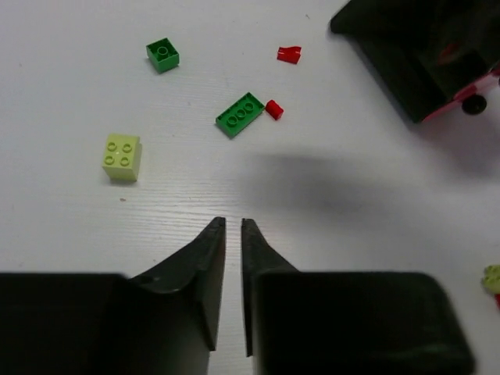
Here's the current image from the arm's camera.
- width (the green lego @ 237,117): 3.4 cm
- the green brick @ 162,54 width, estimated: 3.7 cm
